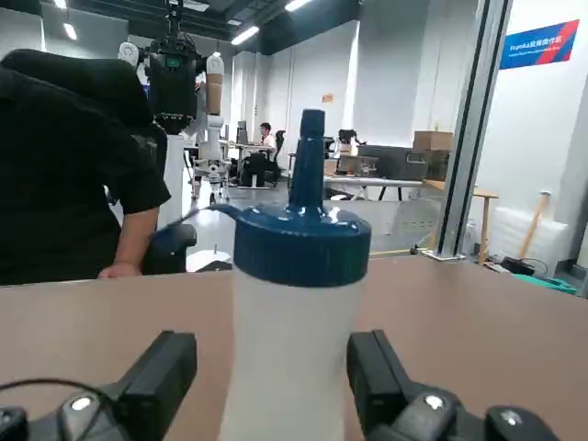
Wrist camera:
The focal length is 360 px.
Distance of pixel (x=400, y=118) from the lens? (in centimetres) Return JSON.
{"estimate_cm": 495.5}
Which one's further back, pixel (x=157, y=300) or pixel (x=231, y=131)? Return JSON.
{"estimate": "pixel (x=231, y=131)"}
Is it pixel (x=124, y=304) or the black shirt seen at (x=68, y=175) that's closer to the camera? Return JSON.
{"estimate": "pixel (x=124, y=304)"}
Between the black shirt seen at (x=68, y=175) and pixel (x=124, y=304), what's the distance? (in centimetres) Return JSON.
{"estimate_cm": 52.1}
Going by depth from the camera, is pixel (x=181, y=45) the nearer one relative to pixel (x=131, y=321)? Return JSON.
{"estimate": false}
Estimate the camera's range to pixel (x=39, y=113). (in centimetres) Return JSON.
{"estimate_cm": 68.7}
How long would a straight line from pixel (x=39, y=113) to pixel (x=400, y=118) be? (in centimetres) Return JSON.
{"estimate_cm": 485.7}
